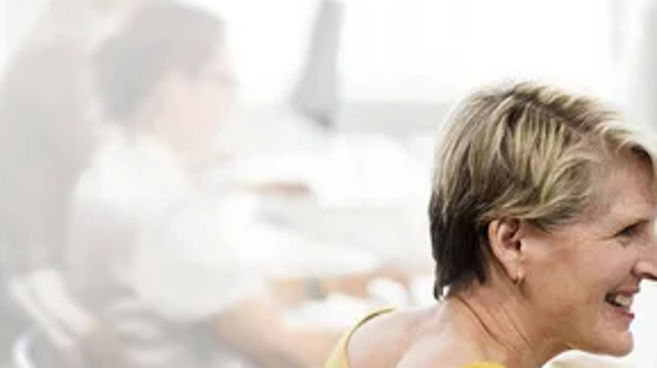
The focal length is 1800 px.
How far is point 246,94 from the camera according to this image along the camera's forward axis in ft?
10.9

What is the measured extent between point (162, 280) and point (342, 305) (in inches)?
14.6

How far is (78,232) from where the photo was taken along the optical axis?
3.33 metres

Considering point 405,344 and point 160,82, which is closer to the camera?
point 405,344

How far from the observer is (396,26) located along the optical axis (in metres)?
3.38

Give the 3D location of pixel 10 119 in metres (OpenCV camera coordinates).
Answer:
(-0.56, -0.11, 3.20)

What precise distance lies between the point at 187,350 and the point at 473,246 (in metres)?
1.79

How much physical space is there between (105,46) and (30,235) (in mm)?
367

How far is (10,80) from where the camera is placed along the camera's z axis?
317 cm

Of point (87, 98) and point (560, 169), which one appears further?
point (87, 98)

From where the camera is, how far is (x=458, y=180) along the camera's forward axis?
1.63 metres

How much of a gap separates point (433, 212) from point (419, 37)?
5.68ft

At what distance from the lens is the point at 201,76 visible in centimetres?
337

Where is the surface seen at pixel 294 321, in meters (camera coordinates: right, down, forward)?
(-0.06, 0.26, 3.44)

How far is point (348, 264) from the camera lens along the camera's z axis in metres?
3.55

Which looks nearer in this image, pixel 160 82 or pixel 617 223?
pixel 617 223

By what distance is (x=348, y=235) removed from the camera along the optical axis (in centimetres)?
356

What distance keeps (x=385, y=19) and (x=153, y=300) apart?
2.23 feet

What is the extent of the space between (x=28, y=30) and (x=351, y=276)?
0.81 m

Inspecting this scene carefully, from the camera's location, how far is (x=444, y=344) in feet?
5.23

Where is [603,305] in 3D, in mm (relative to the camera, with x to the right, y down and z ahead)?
(256, 113, 1663)
